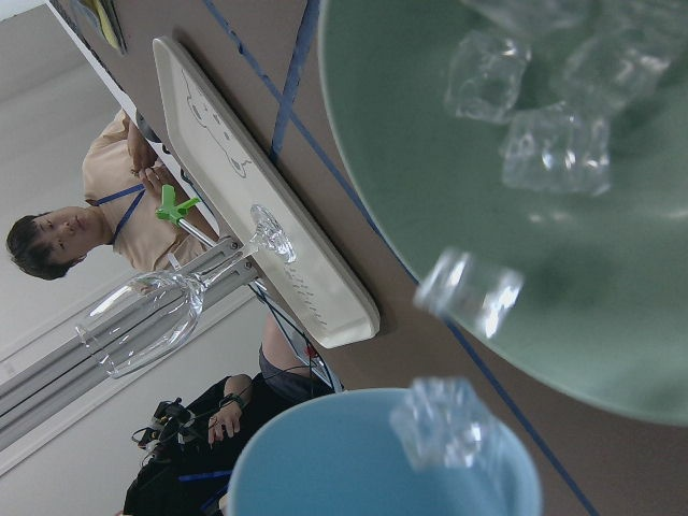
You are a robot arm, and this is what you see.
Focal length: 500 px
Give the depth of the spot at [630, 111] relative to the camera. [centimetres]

13.3 centimetres

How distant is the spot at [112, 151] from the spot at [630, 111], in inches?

65.8 inches

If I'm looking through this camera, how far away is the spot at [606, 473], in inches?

10.6 inches

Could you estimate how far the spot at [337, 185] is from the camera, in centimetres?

33.0 centimetres

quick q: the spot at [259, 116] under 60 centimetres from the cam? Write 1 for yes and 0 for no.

1

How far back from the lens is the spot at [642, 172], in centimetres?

13.7 centimetres

